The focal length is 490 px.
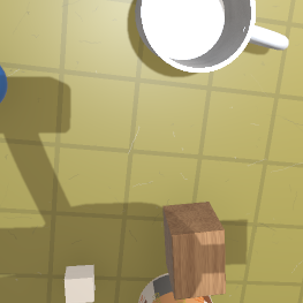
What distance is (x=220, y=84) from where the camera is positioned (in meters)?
0.399

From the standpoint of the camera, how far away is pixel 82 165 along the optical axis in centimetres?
40.6

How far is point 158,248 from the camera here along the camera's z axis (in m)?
0.430

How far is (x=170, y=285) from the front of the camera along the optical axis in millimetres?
411

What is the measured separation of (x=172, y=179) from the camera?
415 millimetres

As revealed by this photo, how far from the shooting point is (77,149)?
0.403 meters

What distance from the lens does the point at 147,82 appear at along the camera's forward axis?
39.4 cm

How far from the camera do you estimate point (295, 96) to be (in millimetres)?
406

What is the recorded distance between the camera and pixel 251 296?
451 mm
